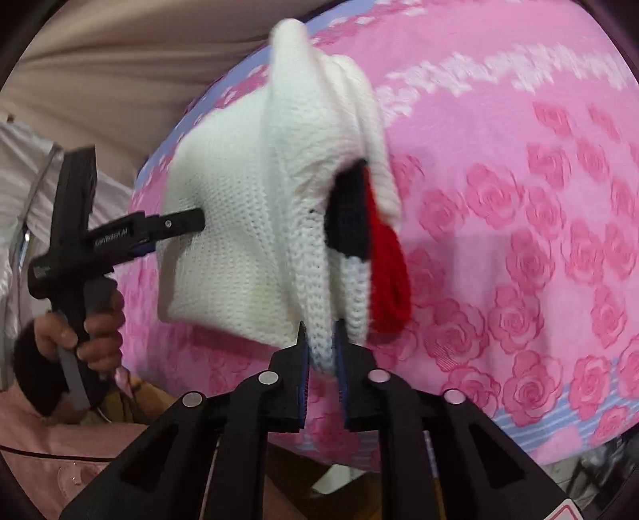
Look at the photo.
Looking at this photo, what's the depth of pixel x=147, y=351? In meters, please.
The depth is 0.323 meters.
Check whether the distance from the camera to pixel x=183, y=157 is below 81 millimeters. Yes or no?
no
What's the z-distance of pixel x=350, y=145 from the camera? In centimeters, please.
Somewhere near 11.2 centimeters.
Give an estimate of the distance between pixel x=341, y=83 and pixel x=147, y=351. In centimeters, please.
Estimated: 44.7 centimeters.
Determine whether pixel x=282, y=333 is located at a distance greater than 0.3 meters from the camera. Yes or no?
no
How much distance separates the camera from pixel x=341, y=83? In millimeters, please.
143 millimeters from the camera.
